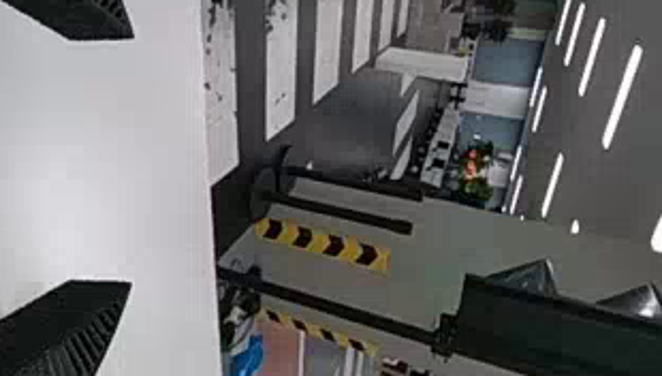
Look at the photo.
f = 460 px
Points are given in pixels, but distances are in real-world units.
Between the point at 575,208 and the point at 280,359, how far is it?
Approx. 4.84 meters.
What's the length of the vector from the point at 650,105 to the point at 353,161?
Approx. 2.97 meters.
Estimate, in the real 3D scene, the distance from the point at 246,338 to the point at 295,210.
Approx. 0.84 meters.
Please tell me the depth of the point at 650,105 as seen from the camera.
Approx. 4.73 meters.
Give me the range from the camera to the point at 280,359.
Approx. 3.89 meters.
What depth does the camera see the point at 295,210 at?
Approx. 2.88 meters.
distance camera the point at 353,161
Approx. 4.82 meters.
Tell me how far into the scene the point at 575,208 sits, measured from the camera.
Approx. 6.67 meters.
